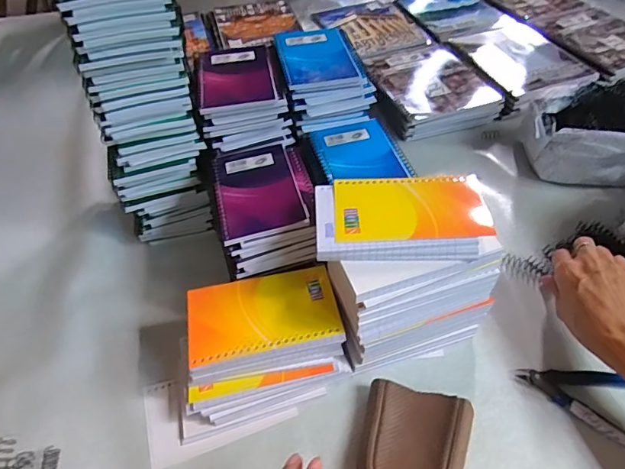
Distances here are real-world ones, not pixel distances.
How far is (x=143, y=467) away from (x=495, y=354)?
335 mm

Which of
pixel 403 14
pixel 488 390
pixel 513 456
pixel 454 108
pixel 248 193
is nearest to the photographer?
pixel 513 456

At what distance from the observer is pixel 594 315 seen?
1.270ft

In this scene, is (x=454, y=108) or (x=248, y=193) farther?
(x=454, y=108)

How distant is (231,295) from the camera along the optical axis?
1.386 ft

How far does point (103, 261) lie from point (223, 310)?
0.765 feet

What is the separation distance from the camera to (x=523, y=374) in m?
0.41

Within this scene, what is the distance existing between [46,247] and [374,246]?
438 mm

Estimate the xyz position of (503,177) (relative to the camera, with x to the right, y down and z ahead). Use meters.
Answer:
(0.270, -0.081, 0.625)

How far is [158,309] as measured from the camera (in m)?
0.51

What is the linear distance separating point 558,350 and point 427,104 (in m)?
0.39

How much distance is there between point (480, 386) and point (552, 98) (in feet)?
1.27

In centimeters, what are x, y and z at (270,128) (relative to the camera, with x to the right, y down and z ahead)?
(-4.6, -11.9, 51.5)

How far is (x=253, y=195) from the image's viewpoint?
45.7 centimetres

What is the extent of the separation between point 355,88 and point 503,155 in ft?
0.92

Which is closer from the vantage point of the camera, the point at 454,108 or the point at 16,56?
the point at 454,108

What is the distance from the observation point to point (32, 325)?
1.640 ft

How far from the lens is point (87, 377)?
451mm

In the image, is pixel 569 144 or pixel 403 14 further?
pixel 403 14

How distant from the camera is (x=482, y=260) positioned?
0.36 m

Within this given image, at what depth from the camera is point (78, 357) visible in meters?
0.47

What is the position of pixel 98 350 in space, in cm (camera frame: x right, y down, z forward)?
(-21.6, 11.7, 47.5)

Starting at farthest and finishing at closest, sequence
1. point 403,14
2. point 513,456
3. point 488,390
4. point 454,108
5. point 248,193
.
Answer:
point 403,14 → point 454,108 → point 248,193 → point 488,390 → point 513,456
